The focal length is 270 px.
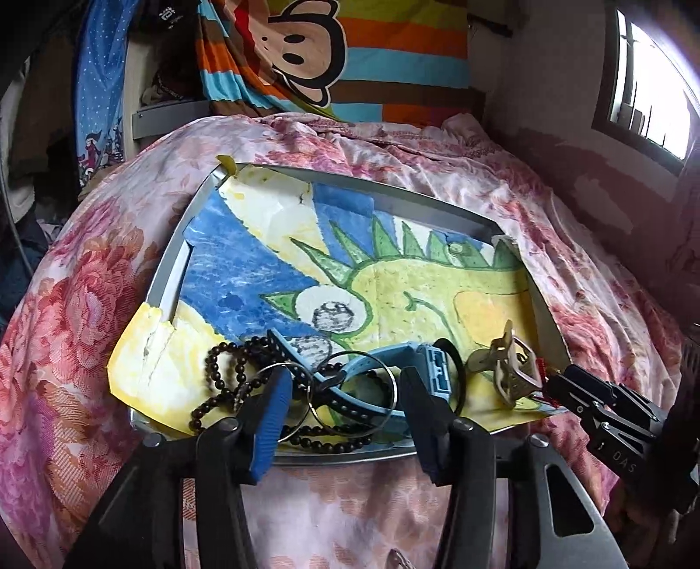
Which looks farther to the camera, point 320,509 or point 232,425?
point 320,509

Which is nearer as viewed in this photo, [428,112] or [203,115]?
[203,115]

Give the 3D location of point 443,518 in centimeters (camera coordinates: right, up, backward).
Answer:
(6.3, -13.8, -12.5)

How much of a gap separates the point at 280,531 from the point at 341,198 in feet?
0.945

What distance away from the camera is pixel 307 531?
0.105 meters

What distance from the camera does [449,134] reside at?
113.0 cm

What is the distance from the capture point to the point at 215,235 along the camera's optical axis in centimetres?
20.1

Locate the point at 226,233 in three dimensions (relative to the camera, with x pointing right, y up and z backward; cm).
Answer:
(-10.1, 6.1, -20.7)

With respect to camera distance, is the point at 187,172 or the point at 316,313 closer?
the point at 316,313

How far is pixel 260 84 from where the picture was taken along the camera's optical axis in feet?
2.740

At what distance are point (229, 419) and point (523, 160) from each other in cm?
167.1

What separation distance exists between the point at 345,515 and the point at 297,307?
0.144 m

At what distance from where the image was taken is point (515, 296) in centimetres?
26.6

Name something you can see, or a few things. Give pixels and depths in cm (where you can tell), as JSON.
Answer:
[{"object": "black bead string", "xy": [218, 381]}, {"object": "striped monkey blanket", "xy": [332, 57]}, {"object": "blue watch", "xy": [433, 372], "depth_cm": 14.0}, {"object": "grey tray", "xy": [174, 258], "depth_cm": 16.1}]

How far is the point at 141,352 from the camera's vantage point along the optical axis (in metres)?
0.112

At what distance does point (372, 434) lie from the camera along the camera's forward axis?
0.132 metres

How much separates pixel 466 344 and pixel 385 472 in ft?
0.424

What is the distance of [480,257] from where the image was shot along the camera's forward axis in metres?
0.289
